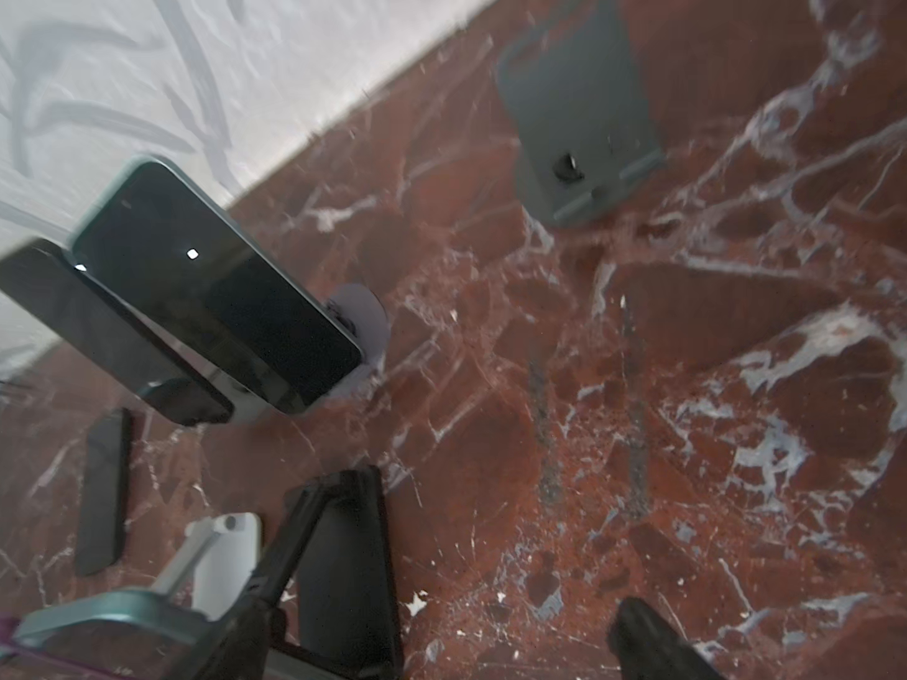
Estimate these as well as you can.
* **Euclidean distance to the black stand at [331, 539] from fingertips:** 19.4cm
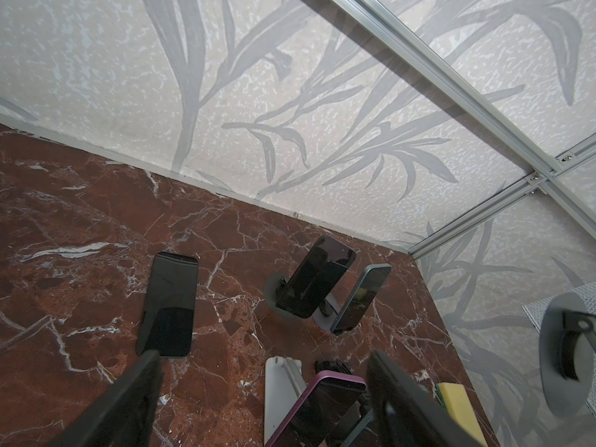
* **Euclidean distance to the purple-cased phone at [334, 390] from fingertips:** 24.6cm
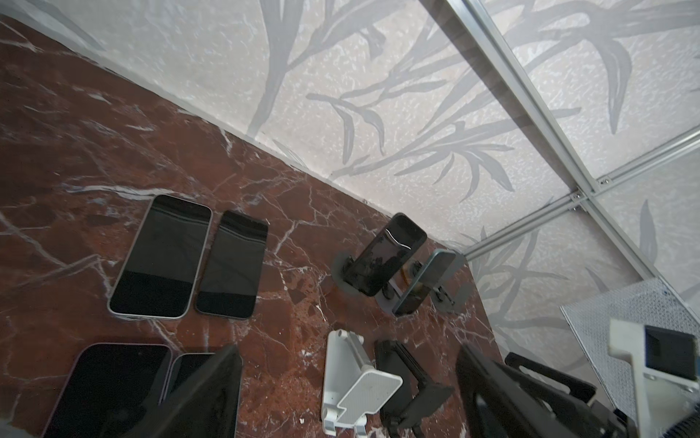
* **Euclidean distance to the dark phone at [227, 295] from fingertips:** 27.9cm
